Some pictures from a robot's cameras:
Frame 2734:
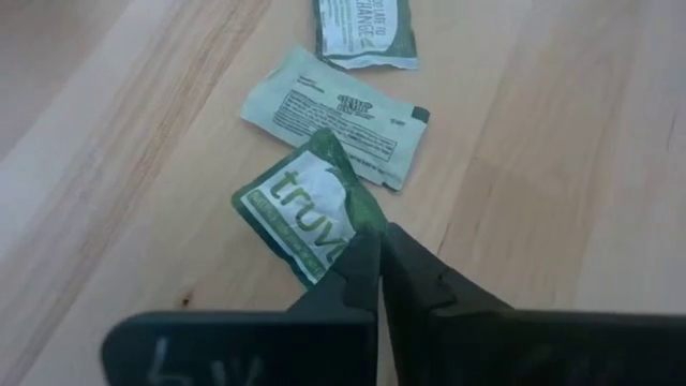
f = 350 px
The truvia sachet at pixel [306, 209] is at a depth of 10.8 cm.
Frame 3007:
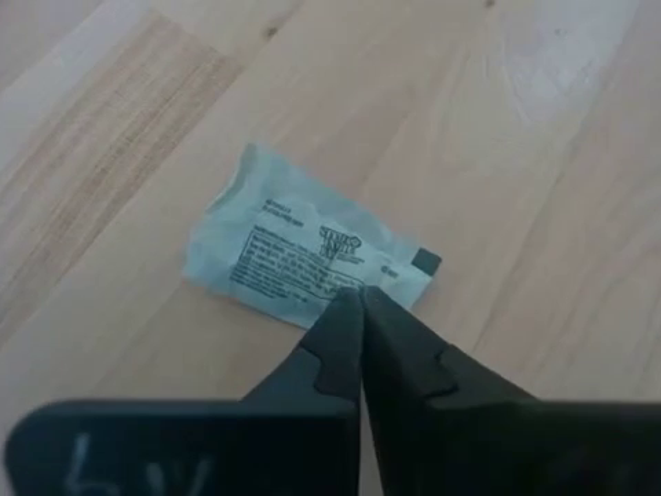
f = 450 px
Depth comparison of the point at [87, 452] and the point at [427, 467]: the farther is the point at [427, 467].
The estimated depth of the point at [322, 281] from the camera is 11.6 cm.
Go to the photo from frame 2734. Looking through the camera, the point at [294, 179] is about 11.1 cm away.
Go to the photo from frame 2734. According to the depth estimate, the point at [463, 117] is 12.4 cm from the camera.
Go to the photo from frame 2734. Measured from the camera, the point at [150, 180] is 11.0 cm away.
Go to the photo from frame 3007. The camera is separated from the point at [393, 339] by 8.0 cm.
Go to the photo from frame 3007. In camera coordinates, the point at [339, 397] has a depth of 5.9 cm.
